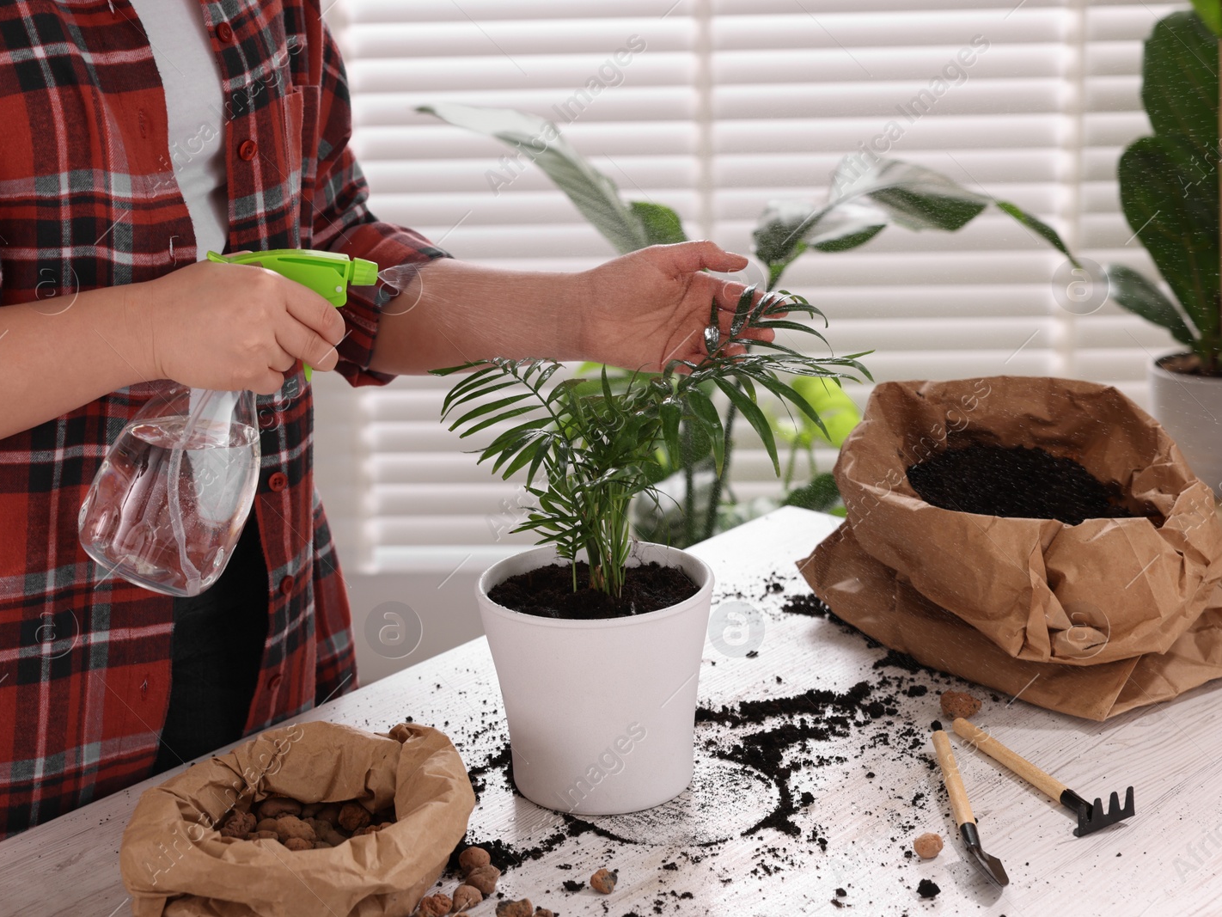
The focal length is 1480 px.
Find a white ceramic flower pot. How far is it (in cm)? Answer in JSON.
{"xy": [599, 692], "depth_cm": 80.3}
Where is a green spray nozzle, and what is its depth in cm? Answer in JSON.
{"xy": [311, 272], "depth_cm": 78.0}
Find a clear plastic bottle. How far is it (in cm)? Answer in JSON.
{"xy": [194, 458], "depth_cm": 82.6}
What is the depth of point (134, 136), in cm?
89.0
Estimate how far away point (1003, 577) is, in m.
0.897
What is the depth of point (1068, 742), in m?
0.882
